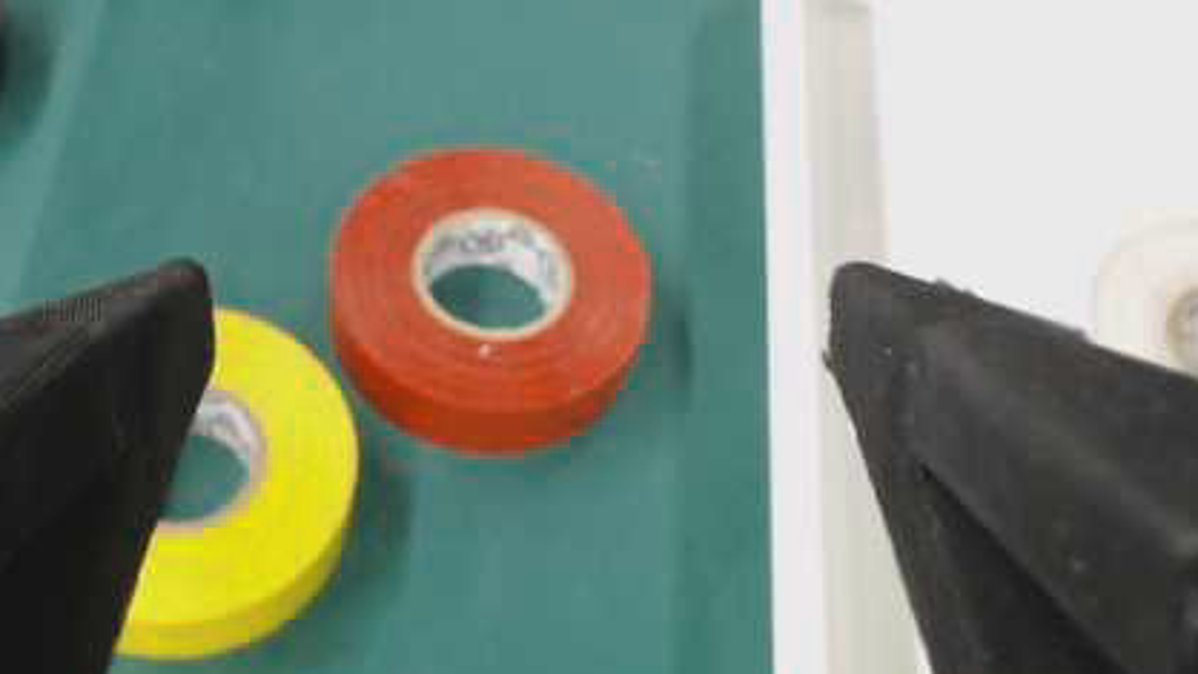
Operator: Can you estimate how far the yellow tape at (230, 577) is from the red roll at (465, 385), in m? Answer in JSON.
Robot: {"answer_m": 0.065}
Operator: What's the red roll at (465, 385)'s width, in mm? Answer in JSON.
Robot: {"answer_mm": 71}
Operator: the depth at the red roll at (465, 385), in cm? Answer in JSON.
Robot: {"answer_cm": 39.5}
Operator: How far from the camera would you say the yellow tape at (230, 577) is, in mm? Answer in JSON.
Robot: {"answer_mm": 361}
